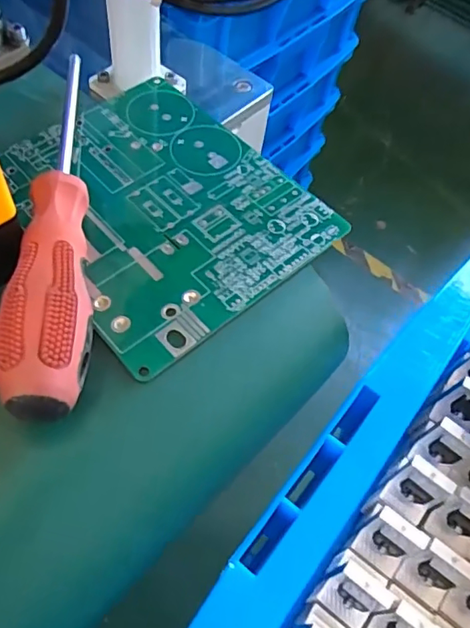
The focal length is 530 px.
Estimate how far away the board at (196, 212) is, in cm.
24.9
